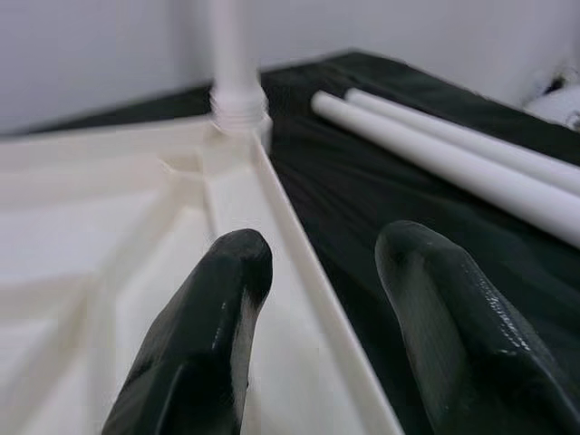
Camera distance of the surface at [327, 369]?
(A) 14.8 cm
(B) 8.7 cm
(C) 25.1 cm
(A) 14.8 cm
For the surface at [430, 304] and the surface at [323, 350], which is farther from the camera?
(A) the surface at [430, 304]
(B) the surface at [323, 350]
(B) the surface at [323, 350]
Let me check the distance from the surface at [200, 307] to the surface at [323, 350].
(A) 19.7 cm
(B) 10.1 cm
(B) 10.1 cm
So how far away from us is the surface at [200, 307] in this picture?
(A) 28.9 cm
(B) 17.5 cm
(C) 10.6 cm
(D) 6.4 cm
(D) 6.4 cm
